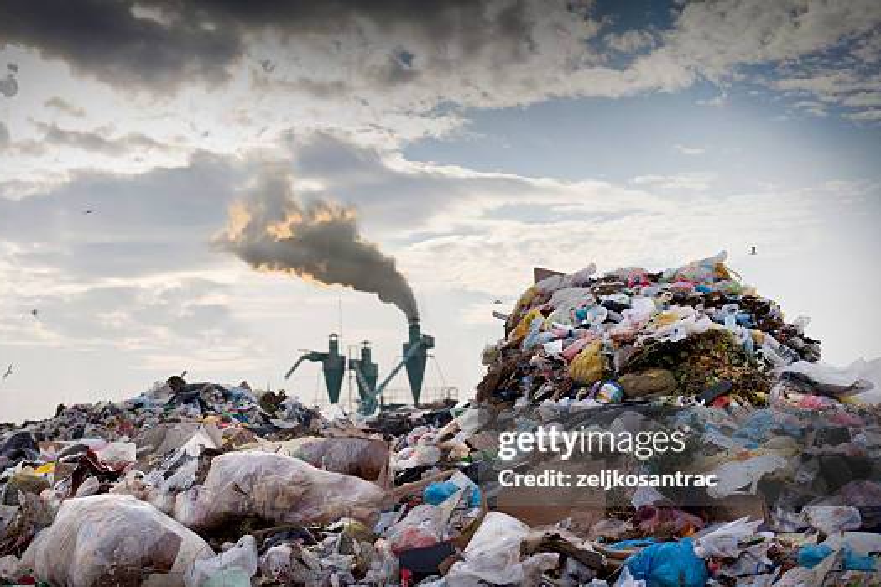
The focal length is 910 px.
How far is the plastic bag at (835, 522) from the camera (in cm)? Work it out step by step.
Endpoints: (804, 517), (861, 517)
True size ≈ 32.4 cm
Apparent size = 861 - 804 = 57 px
Distance = focal length · true size / apparent size = 910 · 32.4 / 57 = 517.3 cm
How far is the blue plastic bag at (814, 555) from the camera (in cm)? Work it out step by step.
Endpoints: (797, 564), (827, 545)
True size ≈ 17.5 cm
Apparent size = √((827 - 797)² + (564 - 545)²) = 36 px
Distance = focal length · true size / apparent size = 910 · 17.5 / 36 = 442.4 cm
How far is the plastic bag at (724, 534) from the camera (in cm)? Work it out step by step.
Endpoints: (694, 544), (762, 522)
True size ≈ 37.0 cm
Apparent size = √((762 - 694)² + (544 - 522)²) = 71 px
Distance = focal length · true size / apparent size = 910 · 37.0 / 71 = 474.2 cm
